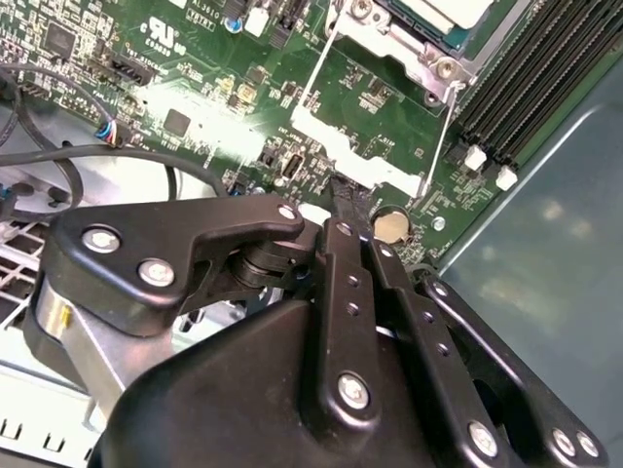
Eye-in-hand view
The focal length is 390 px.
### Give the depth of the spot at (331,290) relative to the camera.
about 86 millimeters

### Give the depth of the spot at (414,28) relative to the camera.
about 166 millimeters

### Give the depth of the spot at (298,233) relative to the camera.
about 117 millimeters

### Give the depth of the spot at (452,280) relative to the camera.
about 214 millimeters

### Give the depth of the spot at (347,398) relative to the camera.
about 60 millimeters

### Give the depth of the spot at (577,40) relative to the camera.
about 169 millimeters

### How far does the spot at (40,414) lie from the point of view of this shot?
about 167 millimeters

